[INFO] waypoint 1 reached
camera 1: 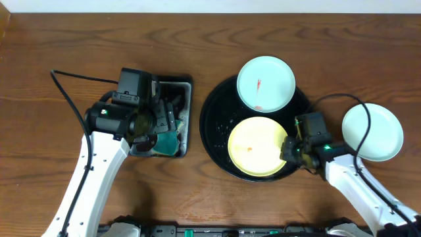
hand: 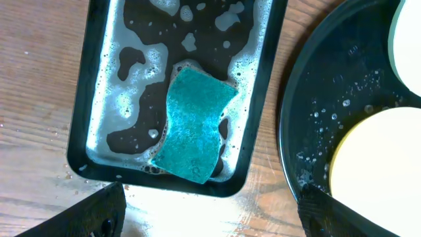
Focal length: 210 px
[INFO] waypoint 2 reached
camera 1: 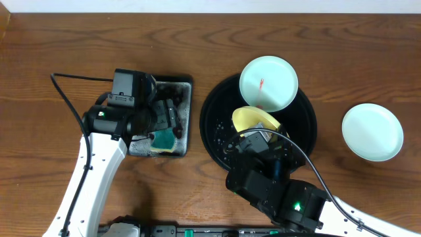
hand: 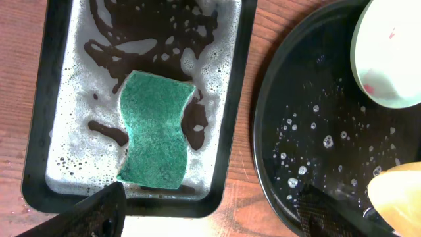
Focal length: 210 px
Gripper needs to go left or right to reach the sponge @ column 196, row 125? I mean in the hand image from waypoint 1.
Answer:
My answer: left.
